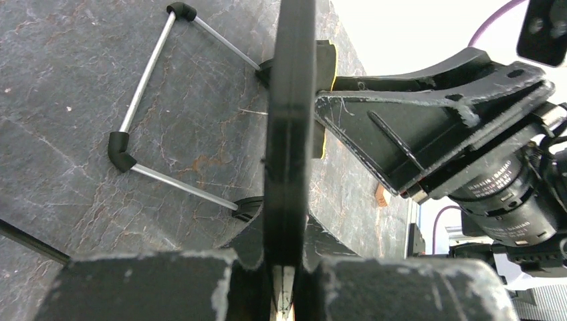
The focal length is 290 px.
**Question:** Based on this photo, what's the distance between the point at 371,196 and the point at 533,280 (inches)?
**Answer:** Approx. 10.1 in

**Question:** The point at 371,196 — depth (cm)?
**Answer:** Approx. 48.1 cm

